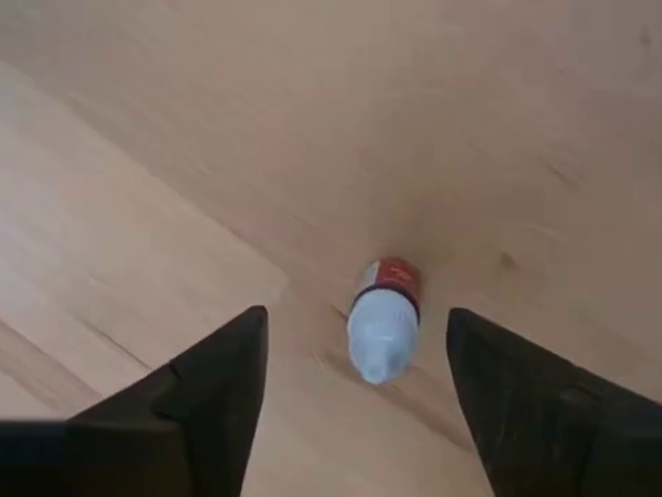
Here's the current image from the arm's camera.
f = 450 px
Between the lone upright food coloring bottle @ 381,320 and pixel 192,261, the object deeper in the scene is pixel 192,261.
Between pixel 584,305 and pixel 134,242, the object deeper in the scene is pixel 134,242.
Between pixel 589,396 and pixel 217,258, the object deeper in the scene is pixel 217,258.
From where the picture was taken, pixel 603,286 is about 12.4 cm away.
The estimated depth of pixel 506,46 from the camera is 11.3 cm.
The real-world distance between the lone upright food coloring bottle @ 381,320 and pixel 584,305 is approximately 6.1 cm.
